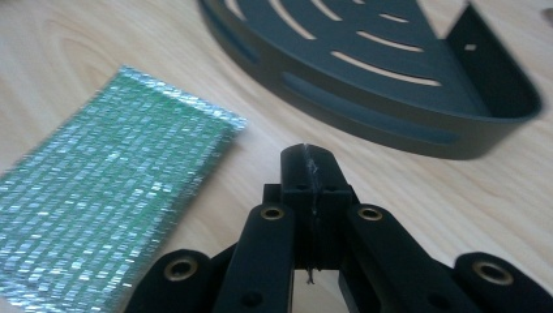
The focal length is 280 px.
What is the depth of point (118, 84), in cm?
17.0
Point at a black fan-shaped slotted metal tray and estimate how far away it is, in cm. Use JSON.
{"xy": [429, 94], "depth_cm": 21.7}
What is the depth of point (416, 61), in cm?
23.6
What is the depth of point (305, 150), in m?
0.11
